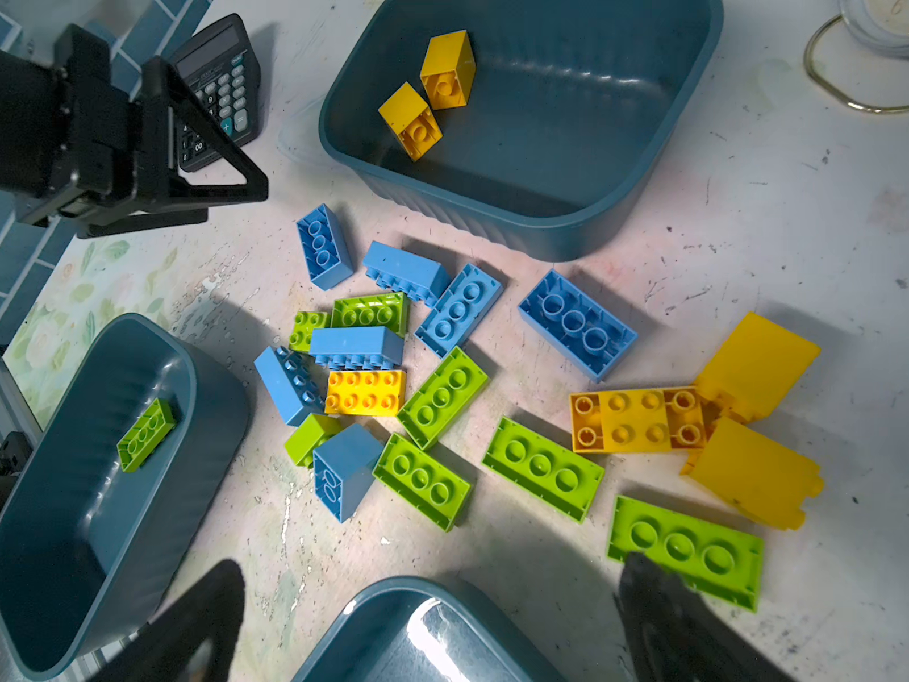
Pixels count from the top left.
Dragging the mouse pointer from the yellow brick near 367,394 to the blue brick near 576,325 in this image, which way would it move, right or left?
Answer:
Right.
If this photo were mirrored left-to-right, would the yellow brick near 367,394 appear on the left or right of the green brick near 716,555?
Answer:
Right.
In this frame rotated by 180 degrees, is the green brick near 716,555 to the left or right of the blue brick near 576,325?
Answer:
Left.
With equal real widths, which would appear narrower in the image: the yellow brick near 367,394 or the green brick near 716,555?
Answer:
The yellow brick.
